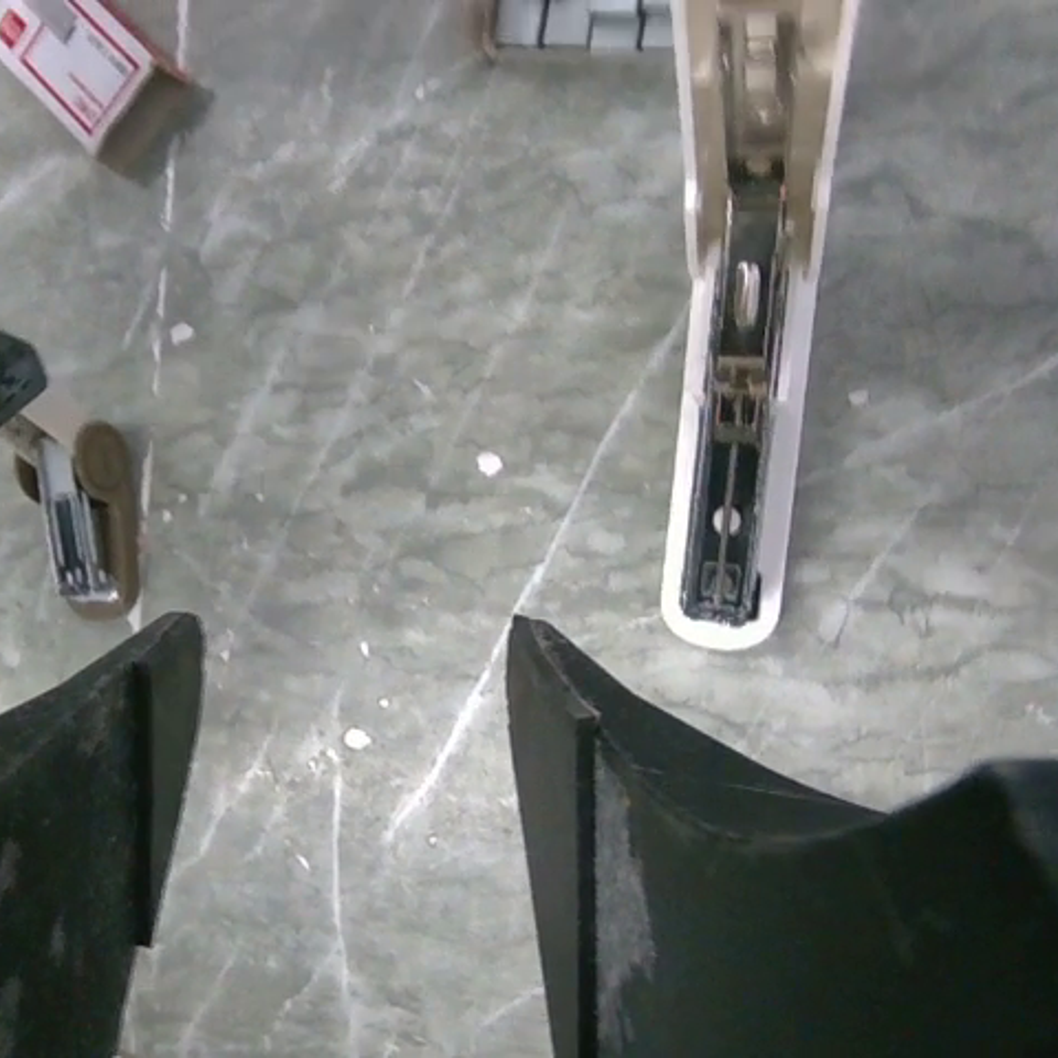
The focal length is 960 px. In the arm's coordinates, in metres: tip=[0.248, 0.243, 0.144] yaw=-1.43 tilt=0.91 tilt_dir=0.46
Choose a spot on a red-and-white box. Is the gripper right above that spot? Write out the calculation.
Red-and-white box: pixel (71, 45)
Where the gripper would land: (549, 577)
Error right in the picture ≈ -0.150 m
Error up in the picture ≈ 0.168 m
Picture right, in the arm's axes = (cos(yaw), sin(yaw)) = (cos(-1.43), sin(-1.43)) = (0.140, -0.990)
Picture up, in the arm's axes = (-sin(yaw), cos(yaw)) = (0.990, 0.140)
Move = error right · picture right + error up · picture up = -0.150 · (0.140, -0.990) + 0.168 · (0.990, 0.140) = (0.145, 0.172) m
New position = tip + move = (0.248, 0.243) + (0.145, 0.172) = (0.393, 0.415) m
Length of the move = √(0.145² + 0.172²) = 0.225 m
Lined up (within 0.02 m)? 0.225 ≥ 0.02, so no
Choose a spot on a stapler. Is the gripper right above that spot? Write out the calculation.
Stapler: pixel (765, 49)
Where the gripper would land: (549, 577)
Error right in the picture ≈ 0.059 m
Error up in the picture ≈ 0.095 m
Picture right, in the arm's axes = (cos(yaw), sin(yaw)) = (cos(-1.43), sin(-1.43)) = (0.140, -0.990)
Picture up, in the arm's axes = (-sin(yaw), cos(yaw)) = (0.990, 0.140)
Move = error right · picture right + error up · picture up = 0.059 · (0.140, -0.990) + 0.095 · (0.990, 0.140) = (0.102, -0.045) m
New position = tip + move = (0.248, 0.243) + (0.102, -0.045) = (0.350, 0.198) m
Length of the move = √(0.102² + (-0.045)²) = 0.111 m
Lined up (within 0.02 m)? 0.111 ≥ 0.02, so no
